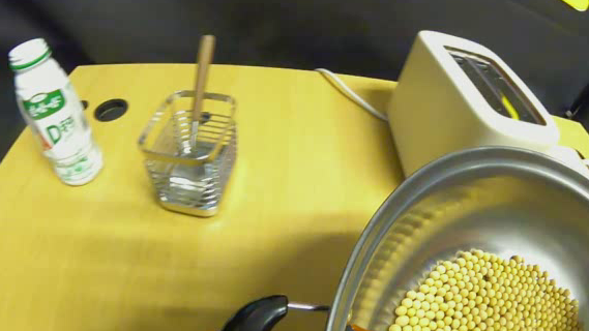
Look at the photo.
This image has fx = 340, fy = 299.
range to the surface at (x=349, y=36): 21.0 inches
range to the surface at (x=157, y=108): 15.5 inches
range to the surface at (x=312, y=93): 17.8 inches
